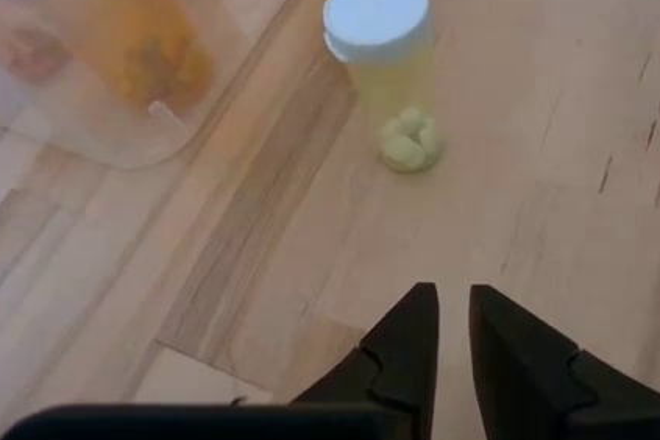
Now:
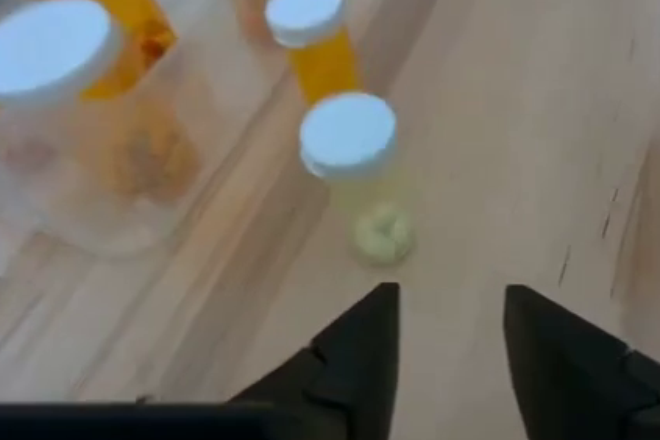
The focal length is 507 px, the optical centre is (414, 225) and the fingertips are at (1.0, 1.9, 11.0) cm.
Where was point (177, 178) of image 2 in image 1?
[191, 85]
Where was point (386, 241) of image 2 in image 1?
[414, 147]
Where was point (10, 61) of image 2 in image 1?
out of view
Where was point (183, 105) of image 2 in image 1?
[192, 6]
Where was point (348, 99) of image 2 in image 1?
out of view
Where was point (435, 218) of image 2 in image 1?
[466, 120]
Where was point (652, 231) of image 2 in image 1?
out of view
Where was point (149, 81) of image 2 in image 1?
out of view
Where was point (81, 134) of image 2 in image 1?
[87, 30]
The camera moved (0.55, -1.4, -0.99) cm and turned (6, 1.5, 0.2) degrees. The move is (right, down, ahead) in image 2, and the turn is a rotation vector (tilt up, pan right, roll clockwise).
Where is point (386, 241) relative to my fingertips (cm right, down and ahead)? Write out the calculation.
Match in image 1: (414, 147)
Lens distortion: small
With the camera's turn undone = (414, 147) rotated by (-6, -1.5, -0.2) degrees = (401, 201)
Parallax in y = 201 - 241 = -40 px
Pixels from centre = 201 - 225 = -24 px
Depth = (focal length × move down - pixels from centre × move ahead) / parallax = (507 × (-1.4) - (-24) × (-0.99)) / (-40) = (-709.8 - 23.76) / (-40) = -733.56 / (-40) = 18.3 cm
Right of the camera = (x - centre x) × depth / focal length = (386 - 414) × 18.3 / 507 = -1.0 cm
Down from the camera = (y - centre y) × depth / focal length = (241 - 225) × 18.3 / 507 = 0.6 cm
From the fingertips = (right, down, depth) - fingertips = (-1.0, 0.6, 18.3) - (1.0, 1.9, 11.0) = (-2.0, -1.3, 7.3) cm
Between the fingers? no
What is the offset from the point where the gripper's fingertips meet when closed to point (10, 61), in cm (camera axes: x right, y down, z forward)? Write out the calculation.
Match in image 1: out of view, so can't triangulate
Depth ≈ 15.3 cm
Right of the camera ≈ -12.4 cm
Down from the camera ≈ -5.0 cm
From the fingertips = (right, down, depth) - fingertips = (-12.4, -5.0, 15.3) - (1.0, 1.9, 11.0) = (-13.4, -6.9, 4.3) cm
Between the fingers? no
